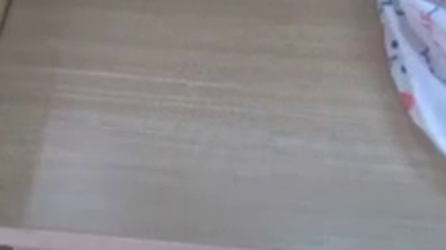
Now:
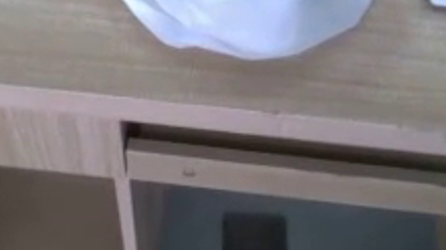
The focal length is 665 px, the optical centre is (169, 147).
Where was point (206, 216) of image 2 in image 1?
out of view
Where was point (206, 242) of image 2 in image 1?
out of view
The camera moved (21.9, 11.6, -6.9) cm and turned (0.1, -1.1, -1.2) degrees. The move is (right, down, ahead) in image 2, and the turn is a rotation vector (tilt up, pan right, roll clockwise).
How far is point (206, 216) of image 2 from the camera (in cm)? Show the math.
Same point in image 1: out of view, so can't triangulate
Depth ~ 122.1 cm
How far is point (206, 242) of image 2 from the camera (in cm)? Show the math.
Same point in image 1: out of view, so can't triangulate
Depth ~ 119.3 cm
